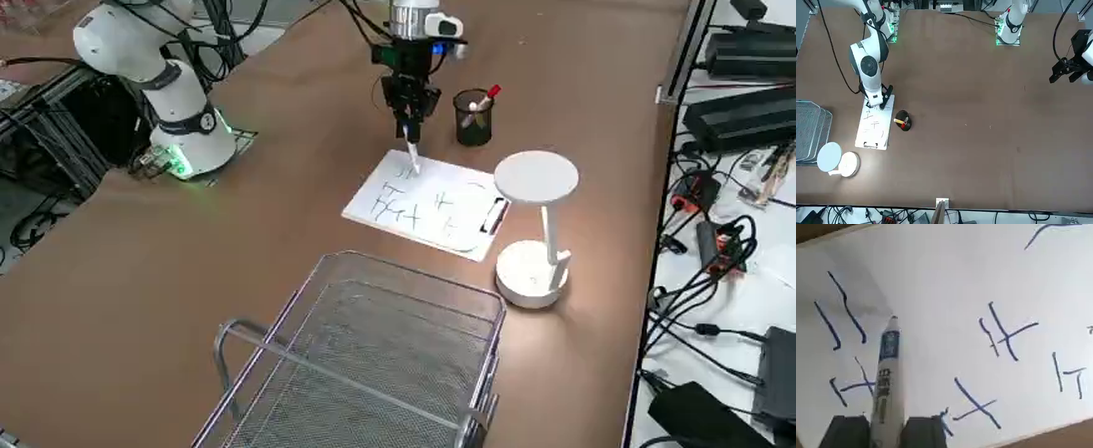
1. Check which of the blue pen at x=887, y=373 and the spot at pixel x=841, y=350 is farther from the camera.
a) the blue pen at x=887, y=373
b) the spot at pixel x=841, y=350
b
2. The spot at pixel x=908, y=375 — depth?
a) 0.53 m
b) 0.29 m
b
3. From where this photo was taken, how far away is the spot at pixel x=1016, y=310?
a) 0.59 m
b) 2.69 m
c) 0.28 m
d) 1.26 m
c
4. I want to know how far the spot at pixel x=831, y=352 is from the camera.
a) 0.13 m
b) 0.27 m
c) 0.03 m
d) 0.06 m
b
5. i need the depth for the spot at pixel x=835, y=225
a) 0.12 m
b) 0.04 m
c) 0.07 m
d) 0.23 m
d
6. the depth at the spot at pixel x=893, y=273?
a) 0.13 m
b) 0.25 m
b
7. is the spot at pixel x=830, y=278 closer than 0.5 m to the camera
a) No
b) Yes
b
